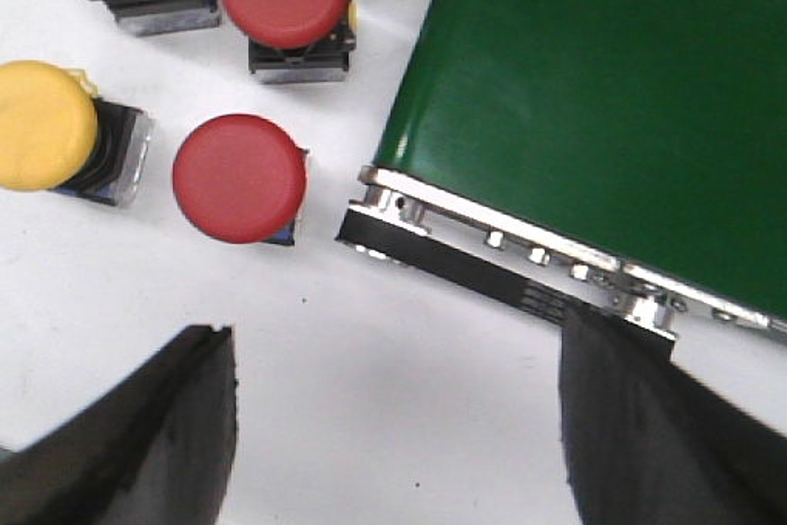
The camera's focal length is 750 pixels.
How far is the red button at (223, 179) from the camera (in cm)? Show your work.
Real span ~ 3.7 cm
Opposite edges: (173, 179), (304, 179)
Span in pixels = 304 - 173 = 131 px
Depth = focal length * real span / span in pixels = 750 * 3.7 / 131 = 21.2 cm
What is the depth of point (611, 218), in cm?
22.9
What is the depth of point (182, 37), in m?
0.297
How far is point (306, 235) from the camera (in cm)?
29.4
